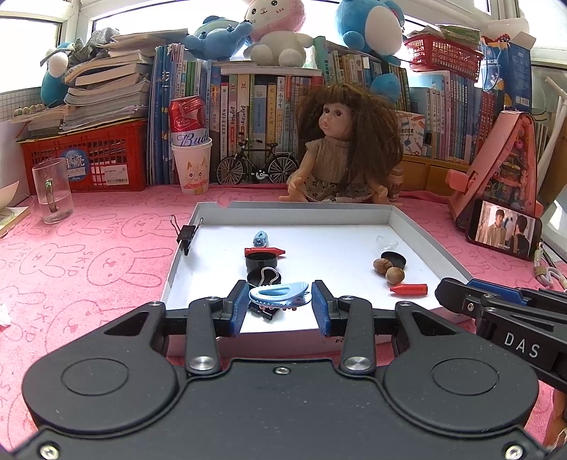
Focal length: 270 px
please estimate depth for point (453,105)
0.508 m

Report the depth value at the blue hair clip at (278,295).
0.151 m

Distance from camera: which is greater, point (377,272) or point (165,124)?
Point (165,124)

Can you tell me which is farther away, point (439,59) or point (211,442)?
Point (439,59)

